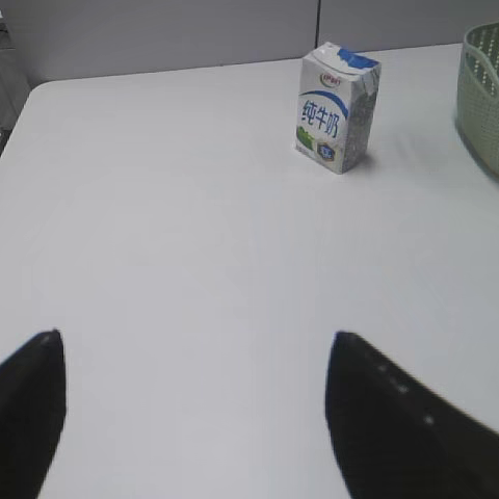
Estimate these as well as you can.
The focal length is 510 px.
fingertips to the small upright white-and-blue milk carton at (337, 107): 0.377 metres.
